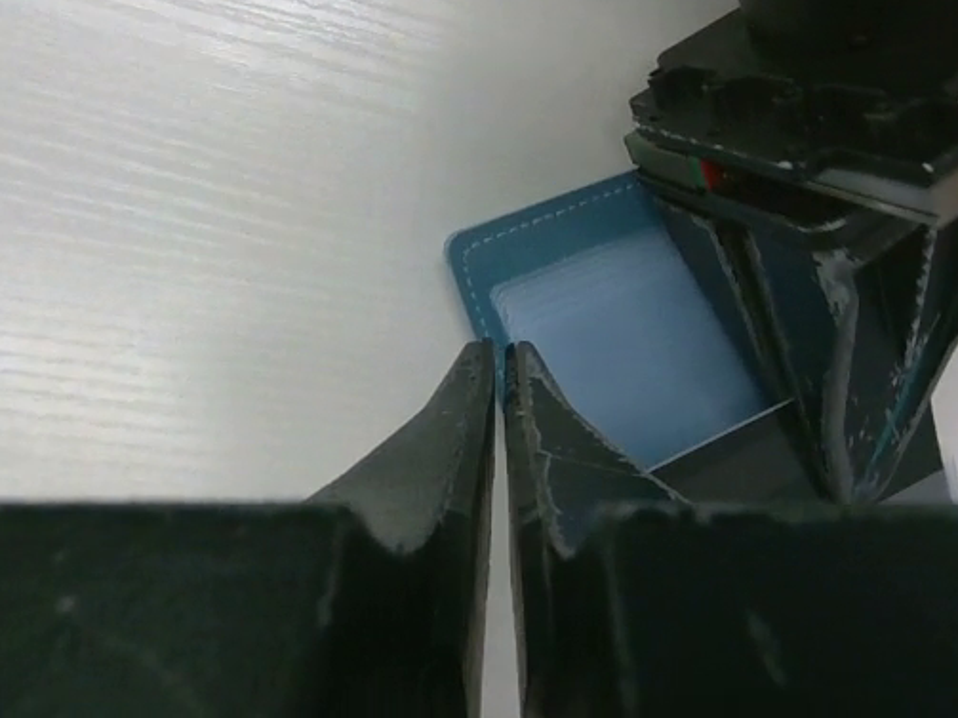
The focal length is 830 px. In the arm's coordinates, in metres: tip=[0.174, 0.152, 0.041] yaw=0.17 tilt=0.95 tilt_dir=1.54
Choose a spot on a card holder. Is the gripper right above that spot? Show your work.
Card holder: at (560, 271)
Where the gripper would land: (456, 344)
Error right in the image ≈ 0.022 m
Error up in the image ≈ 0.016 m
Image right, in the arm's axes = (cos(yaw), sin(yaw)) = (cos(0.17), sin(0.17)) = (0.986, 0.169)
Image up, in the arm's axes = (-sin(yaw), cos(yaw)) = (-0.169, 0.986)
Move = error right * image right + error up * image up = 0.022 * (0.986, 0.169) + 0.016 * (-0.169, 0.986) = (0.019, 0.019) m
New position = tip + move = (0.174, 0.152) + (0.019, 0.019) = (0.193, 0.171) m
Distance to move = sqrt(0.019^2 + 0.019^2) = 0.027 m
Lined up (within 0.02 m)? 0.027 >= 0.02, so no
